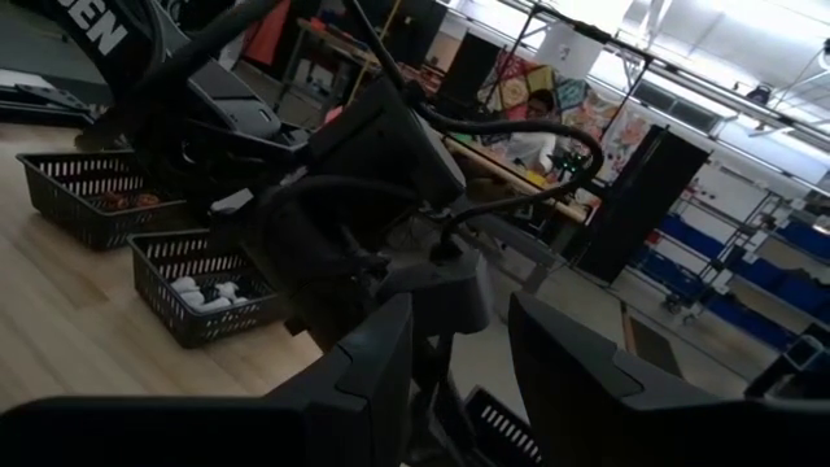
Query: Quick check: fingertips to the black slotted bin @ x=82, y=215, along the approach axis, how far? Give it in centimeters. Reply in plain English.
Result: Measured along the approach axis, the fingertips are short of the black slotted bin @ x=82, y=215 by 26.6 cm.
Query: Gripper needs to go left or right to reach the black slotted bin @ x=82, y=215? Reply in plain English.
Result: Measured against the claw, the black slotted bin @ x=82, y=215 lies left.
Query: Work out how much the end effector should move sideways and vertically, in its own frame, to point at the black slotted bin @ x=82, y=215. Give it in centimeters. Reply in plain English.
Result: The in-plane displacement from the gripper axis to the black slotted bin @ x=82, y=215 amounts to 32.0 cm left and 6.2 cm down.
